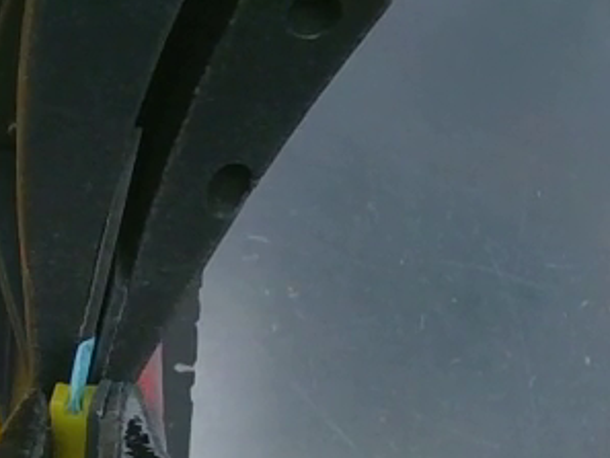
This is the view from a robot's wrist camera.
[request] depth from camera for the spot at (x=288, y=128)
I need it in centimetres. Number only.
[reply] 14.2
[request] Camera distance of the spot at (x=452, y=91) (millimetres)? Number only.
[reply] 684
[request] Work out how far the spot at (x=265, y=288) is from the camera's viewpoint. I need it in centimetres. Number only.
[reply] 52.6
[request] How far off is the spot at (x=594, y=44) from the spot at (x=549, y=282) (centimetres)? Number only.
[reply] 25.8
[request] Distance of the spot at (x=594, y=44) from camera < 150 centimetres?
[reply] yes
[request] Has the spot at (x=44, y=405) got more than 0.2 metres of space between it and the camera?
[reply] no
